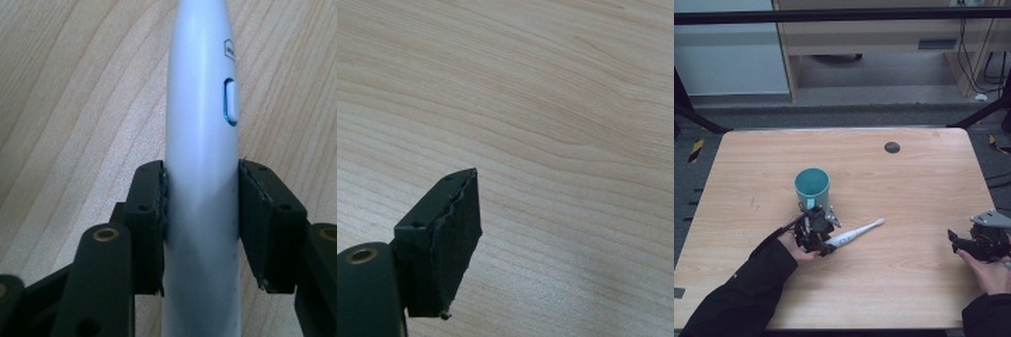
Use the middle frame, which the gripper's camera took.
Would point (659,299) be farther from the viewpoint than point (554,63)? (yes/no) no
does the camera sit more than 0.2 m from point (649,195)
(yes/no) no
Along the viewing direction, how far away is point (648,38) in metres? 0.219 m
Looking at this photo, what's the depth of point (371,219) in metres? 0.150 m
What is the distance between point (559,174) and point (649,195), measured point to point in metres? 0.048 m
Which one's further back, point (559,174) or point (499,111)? point (499,111)
